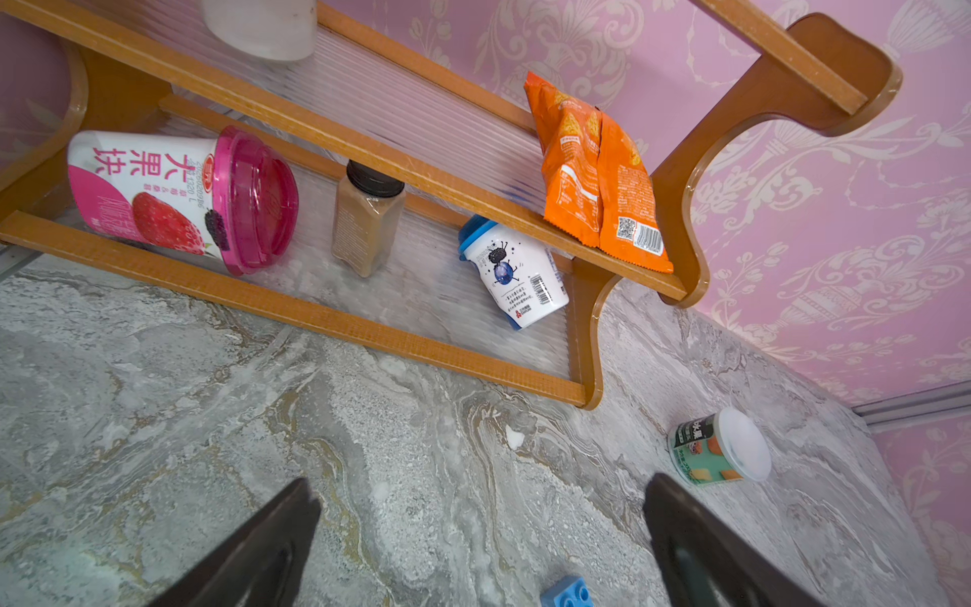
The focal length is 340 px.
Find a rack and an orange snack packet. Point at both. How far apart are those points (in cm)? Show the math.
Rack: at (821, 79), depth ≈ 18.6 cm
Orange snack packet: at (568, 119), depth ≈ 24.6 cm
Gap across the image ≈ 12.4 cm
Depth gap = 24.6 - 18.6 = 6.0 cm
Distance = √(gap across the image² + depth gap²) = √(12.4² + 6.0²) = 13.8 cm
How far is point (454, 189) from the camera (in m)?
0.219
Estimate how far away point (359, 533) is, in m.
0.235
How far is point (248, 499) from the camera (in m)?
0.219
